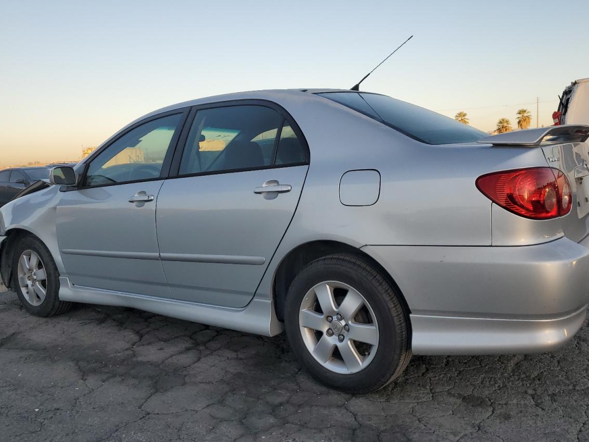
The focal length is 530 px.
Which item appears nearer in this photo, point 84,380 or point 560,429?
point 560,429

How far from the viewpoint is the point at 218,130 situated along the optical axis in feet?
10.9

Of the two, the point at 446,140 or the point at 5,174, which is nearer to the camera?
the point at 446,140

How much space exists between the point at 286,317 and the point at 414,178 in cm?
102

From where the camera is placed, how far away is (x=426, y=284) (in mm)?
2347

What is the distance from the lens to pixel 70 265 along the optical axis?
402 cm

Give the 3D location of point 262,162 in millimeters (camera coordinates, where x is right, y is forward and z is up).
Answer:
(-180, 2976, 325)

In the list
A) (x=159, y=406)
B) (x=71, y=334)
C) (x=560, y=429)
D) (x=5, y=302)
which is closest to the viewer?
(x=560, y=429)

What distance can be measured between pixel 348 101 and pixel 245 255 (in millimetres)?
1029

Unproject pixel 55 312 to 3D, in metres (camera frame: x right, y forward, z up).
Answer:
(-1.91, 4.27, -0.73)

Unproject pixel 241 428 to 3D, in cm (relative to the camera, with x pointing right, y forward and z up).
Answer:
(-24, 241, -94)

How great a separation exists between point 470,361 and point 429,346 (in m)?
0.77

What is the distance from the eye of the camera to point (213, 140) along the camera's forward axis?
3.30 meters

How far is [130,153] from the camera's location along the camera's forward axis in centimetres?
382

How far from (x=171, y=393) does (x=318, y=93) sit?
183 centimetres

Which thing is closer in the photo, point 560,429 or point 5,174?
point 560,429

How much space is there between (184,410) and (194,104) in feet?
6.34

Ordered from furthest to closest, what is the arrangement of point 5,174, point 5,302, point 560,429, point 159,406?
1. point 5,174
2. point 5,302
3. point 159,406
4. point 560,429

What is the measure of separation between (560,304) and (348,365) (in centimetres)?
102

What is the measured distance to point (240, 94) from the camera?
3.31 metres

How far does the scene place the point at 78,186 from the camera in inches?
157

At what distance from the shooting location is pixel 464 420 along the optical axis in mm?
2363

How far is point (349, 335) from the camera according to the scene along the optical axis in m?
2.59
